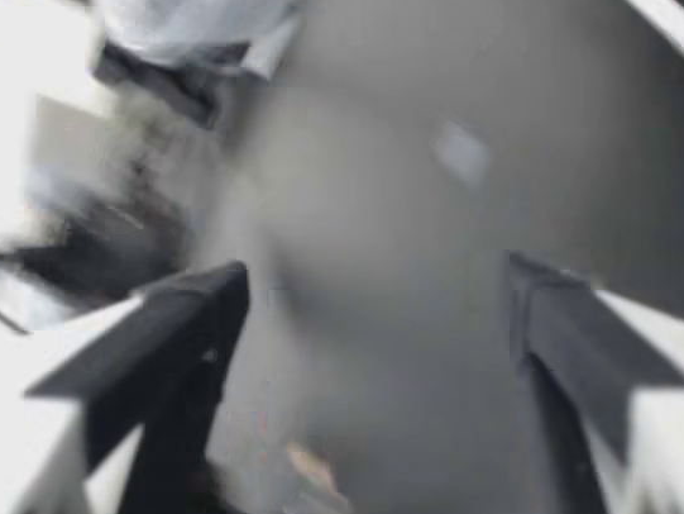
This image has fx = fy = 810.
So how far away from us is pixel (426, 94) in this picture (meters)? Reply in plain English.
It's roughly 0.438 meters from the lens.
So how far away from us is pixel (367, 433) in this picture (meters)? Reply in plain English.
It's roughly 0.408 meters from the lens.
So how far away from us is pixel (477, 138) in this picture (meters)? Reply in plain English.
It's roughly 0.380 meters from the lens.
